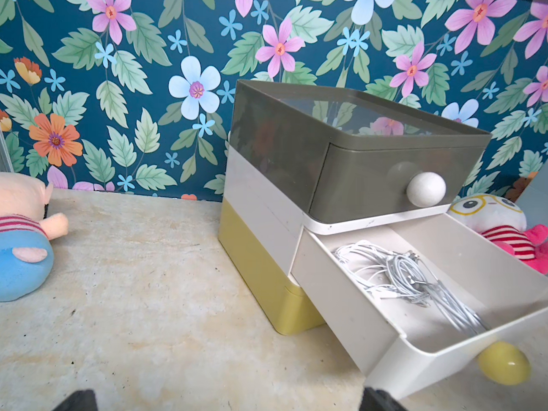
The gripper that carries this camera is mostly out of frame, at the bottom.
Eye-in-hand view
<question>Is the tool tip left of the grey drawer near (360, 176)? Reply YES or NO.</question>
<answer>YES</answer>
<question>Vertical misalignment, gripper frame, to the grey drawer near (360, 176): how much and which way, in m?</question>
<answer>0.030 up</answer>
<question>How far past the fingertips, in the pointing direction, is the grey drawer near (360, 176), in m? Leave out the unit.</question>
<answer>0.161</answer>
